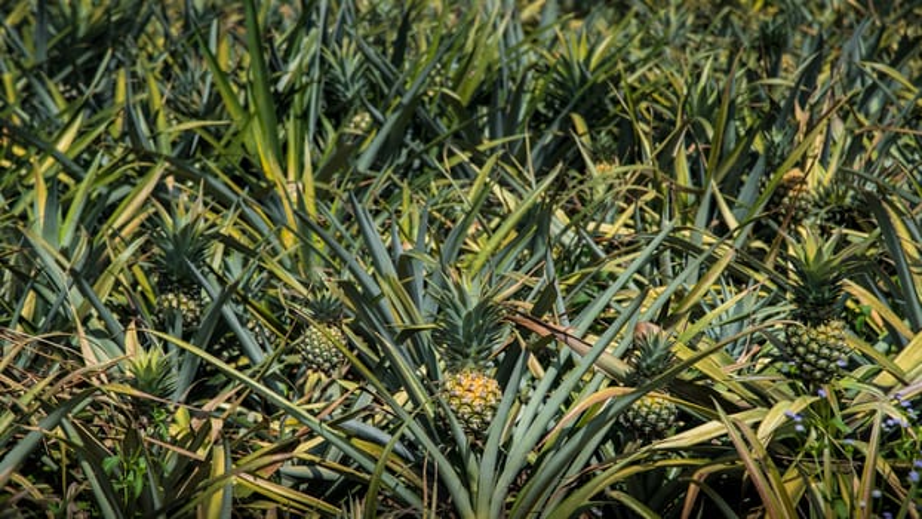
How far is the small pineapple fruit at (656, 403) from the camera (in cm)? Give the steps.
Opposite edges: (661, 328), (646, 439)
Physical span ≈ 23.5 cm
Span in the image = √((661 - 646)² + (439 - 328)²) = 112 px
Focal length ≈ 1090 px
Distance from the camera = focal length · physical span / span in the image = 1090 · 23.5 / 112 = 228.7 cm
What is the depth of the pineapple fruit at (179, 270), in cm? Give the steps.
Opposite edges: (184, 194), (184, 331)
Physical span ≈ 34.1 cm
Span in the image = 331 - 194 = 137 px
Distance from the camera = focal length · physical span / span in the image = 1090 · 34.1 / 137 = 271.3 cm
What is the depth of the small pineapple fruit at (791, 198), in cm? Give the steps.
Opposite edges: (804, 169), (780, 223)
Physical span ≈ 18.5 cm
Span in the image = √((804 - 780)² + (223 - 169)²) = 59 px
Distance from the camera = focal length · physical span / span in the image = 1090 · 18.5 / 59 = 341.8 cm
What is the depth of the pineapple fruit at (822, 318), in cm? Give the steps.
Opposite edges: (818, 235), (813, 386)
Physical span ≈ 32.3 cm
Span in the image = √((818 - 813)² + (386 - 235)²) = 151 px
Distance from the camera = focal length · physical span / span in the image = 1090 · 32.3 / 151 = 233.2 cm
